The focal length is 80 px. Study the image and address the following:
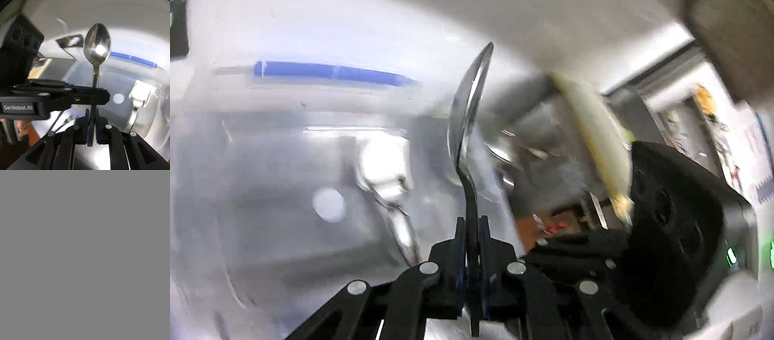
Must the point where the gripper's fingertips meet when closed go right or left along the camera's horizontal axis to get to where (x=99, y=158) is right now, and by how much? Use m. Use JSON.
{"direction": "right", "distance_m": 0.040}

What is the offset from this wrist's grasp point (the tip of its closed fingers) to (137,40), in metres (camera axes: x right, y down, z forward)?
(0.166, -0.206, 0.076)

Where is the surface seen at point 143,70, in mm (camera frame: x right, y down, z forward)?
(270, -72, 294)

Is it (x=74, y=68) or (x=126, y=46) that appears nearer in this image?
(x=126, y=46)

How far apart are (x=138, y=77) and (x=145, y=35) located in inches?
7.67

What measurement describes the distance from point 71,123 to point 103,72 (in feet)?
0.992

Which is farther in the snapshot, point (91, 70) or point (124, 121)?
point (91, 70)

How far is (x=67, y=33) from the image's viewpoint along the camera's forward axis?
14.92 inches

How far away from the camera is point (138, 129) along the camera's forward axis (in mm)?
219

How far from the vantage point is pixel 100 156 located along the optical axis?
21.9 centimetres

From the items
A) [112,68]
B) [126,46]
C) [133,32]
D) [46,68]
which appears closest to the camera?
[133,32]

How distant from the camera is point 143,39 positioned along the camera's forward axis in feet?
0.599

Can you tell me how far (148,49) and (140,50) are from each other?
0.035 meters

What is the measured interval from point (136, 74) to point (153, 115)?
201mm

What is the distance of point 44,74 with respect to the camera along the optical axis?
0.622 metres

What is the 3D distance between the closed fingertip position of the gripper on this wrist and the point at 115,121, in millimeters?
200

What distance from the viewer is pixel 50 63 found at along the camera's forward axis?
2.233ft

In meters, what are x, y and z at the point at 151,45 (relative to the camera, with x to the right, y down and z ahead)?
(0.219, -0.140, 0.172)

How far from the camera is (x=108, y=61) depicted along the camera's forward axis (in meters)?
0.412

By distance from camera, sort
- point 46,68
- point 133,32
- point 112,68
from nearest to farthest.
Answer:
point 133,32 < point 112,68 < point 46,68

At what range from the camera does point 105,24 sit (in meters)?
0.226

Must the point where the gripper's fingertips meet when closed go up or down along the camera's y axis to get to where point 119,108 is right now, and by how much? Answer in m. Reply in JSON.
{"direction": "down", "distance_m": 0.047}

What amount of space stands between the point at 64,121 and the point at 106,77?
11.89 inches

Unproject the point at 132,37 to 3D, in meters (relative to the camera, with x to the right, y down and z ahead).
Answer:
(0.160, -0.170, 0.208)

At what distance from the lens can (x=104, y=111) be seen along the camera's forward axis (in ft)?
1.003

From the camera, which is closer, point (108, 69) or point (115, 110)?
point (115, 110)

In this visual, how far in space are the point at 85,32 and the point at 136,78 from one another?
31.7 cm
